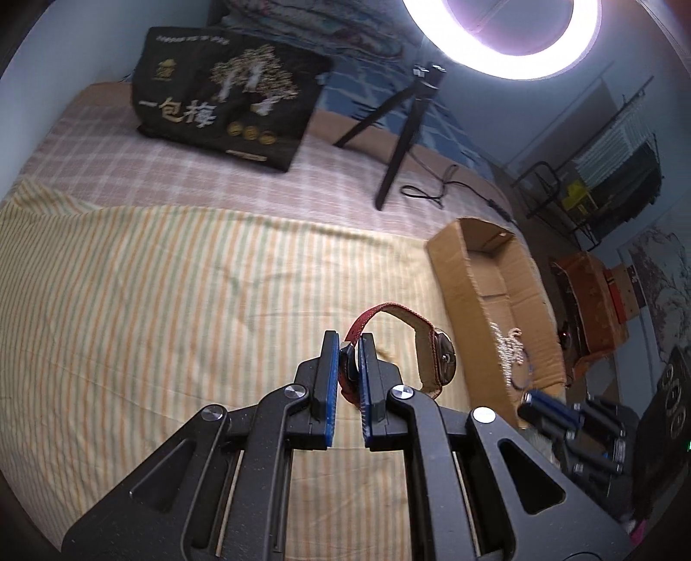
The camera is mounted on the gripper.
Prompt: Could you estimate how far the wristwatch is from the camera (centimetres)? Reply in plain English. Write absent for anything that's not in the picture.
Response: Its depth is about 12.5 cm.

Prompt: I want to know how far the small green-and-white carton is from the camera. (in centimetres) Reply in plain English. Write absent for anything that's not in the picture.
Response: absent

